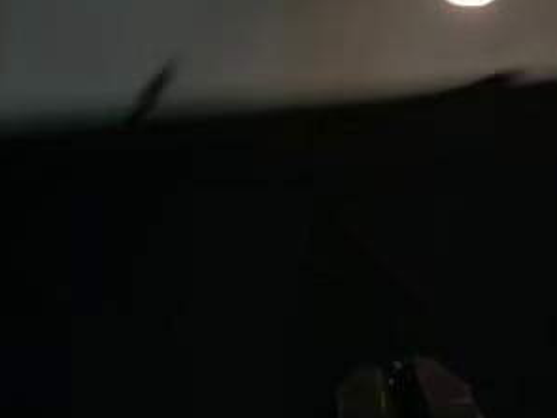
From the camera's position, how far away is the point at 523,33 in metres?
0.793

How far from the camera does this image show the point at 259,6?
2.723ft

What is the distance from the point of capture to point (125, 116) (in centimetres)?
78.4

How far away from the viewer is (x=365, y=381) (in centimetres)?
9.8

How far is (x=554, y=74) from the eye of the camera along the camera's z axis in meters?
0.770

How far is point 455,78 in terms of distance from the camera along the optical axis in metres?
0.779

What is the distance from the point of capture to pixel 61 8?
84.0cm

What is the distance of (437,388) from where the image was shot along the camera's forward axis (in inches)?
3.49

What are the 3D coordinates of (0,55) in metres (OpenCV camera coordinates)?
(-0.285, -0.155, 0.825)

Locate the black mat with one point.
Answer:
(274,305)
